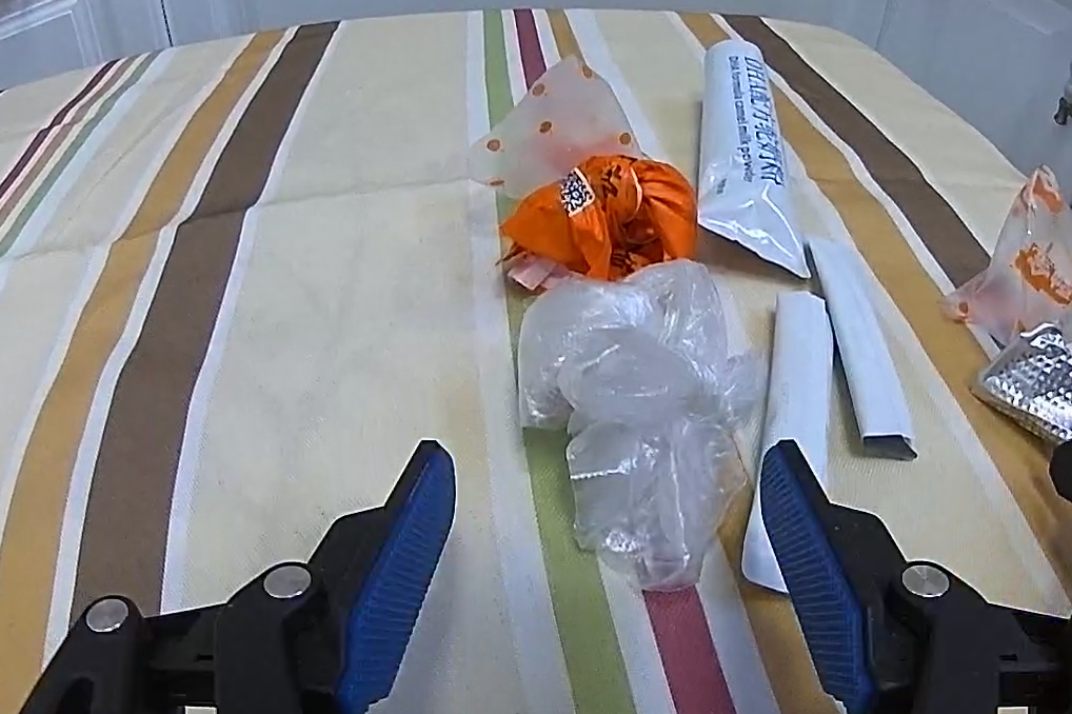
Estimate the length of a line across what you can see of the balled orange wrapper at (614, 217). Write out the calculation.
Real size ≈ 5.4 cm
Edges: (509, 217), (696, 217)
Size in the image = 696 - 509 = 187 px
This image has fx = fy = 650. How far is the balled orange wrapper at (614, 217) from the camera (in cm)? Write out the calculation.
Distance from the camera = focal length · real size / size in the image = 650 · 5.4 / 187 = 18.8 cm
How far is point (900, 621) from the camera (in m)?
0.072
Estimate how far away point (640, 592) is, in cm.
13.3
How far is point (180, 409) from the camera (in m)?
0.156
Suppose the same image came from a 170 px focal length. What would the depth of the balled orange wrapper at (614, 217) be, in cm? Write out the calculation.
Distance from the camera = focal length · real size / size in the image = 170 · 5.4 / 187 = 4.9 cm
